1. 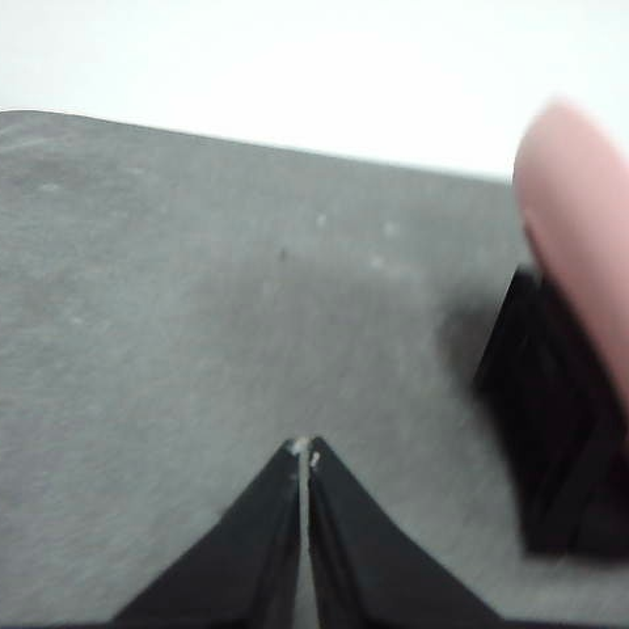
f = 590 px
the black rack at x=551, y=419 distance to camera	0.27 m
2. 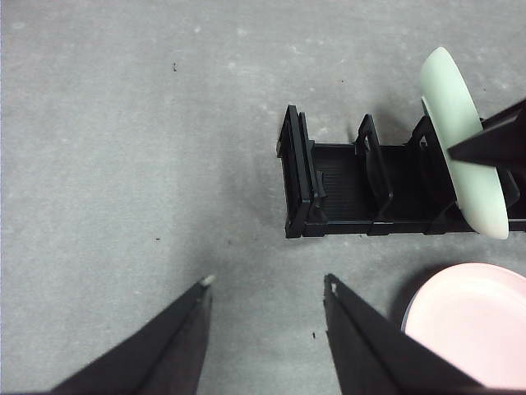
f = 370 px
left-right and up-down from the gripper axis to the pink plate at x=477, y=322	right by 0.21 m and down by 0.18 m
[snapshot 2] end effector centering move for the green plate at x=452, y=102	right by 0.15 m and up by 0.04 m
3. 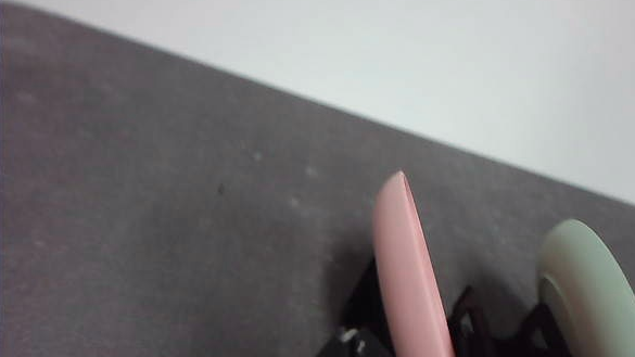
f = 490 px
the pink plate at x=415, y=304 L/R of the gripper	right
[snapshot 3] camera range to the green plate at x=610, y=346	0.30 m
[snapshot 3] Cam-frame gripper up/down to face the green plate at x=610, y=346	down
